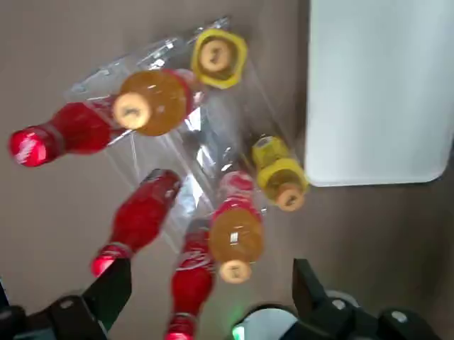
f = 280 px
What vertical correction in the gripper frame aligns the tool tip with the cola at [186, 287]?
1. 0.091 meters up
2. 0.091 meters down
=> 2
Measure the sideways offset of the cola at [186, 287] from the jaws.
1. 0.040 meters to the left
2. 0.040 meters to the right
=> 1
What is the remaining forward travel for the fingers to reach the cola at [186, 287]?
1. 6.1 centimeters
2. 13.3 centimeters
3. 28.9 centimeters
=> 2
